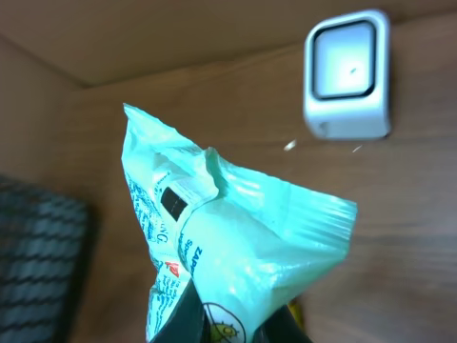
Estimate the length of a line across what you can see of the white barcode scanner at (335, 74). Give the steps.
Real size ~ 8.9 cm
Opposite edges: (305, 74), (387, 74)
Apparent size = 387 - 305 = 82 px
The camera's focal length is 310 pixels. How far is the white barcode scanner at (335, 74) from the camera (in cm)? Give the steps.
Depth = focal length * real size / apparent size = 310 * 8.9 / 82 = 33.6 cm
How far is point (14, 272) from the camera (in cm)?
48.9
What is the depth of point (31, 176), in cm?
84.2
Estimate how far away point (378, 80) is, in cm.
31.8
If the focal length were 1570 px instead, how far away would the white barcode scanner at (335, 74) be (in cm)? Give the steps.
Depth = focal length * real size / apparent size = 1570 * 8.9 / 82 = 170.4 cm
